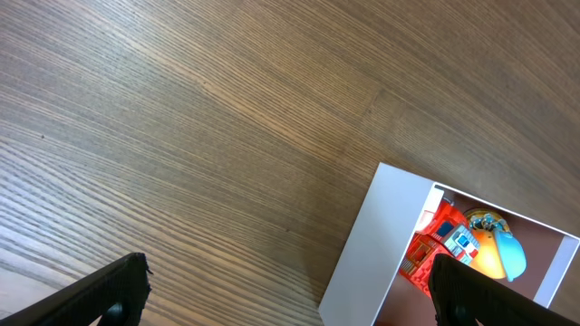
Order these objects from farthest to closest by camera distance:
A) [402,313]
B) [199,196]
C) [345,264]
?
[402,313] > [345,264] > [199,196]

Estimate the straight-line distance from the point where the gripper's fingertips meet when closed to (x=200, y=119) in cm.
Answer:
21.7

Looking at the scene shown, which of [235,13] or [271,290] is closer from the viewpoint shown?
[235,13]

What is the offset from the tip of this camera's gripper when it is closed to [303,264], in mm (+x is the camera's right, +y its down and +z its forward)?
(15, 80, 235)

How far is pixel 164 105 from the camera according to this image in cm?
27.1

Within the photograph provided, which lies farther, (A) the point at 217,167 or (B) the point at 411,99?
(B) the point at 411,99

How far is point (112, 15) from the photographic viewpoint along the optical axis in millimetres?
250

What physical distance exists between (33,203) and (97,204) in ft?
0.169

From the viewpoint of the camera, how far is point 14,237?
0.265m

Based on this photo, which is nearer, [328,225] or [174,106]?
[174,106]

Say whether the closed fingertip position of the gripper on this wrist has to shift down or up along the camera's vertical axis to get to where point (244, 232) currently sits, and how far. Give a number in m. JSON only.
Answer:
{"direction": "down", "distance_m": 0.038}

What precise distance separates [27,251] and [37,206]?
0.145 ft

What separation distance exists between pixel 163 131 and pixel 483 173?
37.0cm

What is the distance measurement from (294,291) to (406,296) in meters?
0.148

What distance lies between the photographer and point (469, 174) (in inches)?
14.03

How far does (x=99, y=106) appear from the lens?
0.852ft

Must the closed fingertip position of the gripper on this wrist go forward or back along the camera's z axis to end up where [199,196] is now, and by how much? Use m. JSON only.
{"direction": "forward", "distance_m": 0.197}

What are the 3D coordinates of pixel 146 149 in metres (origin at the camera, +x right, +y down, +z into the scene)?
(-0.135, -0.013, 0.274)

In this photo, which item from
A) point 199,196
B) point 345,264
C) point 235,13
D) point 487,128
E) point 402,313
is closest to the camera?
point 235,13

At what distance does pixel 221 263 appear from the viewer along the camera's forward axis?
0.310 m

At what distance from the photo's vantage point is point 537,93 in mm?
357

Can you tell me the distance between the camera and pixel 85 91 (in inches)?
10.06

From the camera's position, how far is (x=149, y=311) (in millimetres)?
303

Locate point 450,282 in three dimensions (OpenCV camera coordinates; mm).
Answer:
(46, 34, 83)

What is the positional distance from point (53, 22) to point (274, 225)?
0.267 meters

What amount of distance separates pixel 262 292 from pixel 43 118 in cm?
26.9

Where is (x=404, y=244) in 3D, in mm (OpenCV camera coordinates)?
(96, 69, 248)
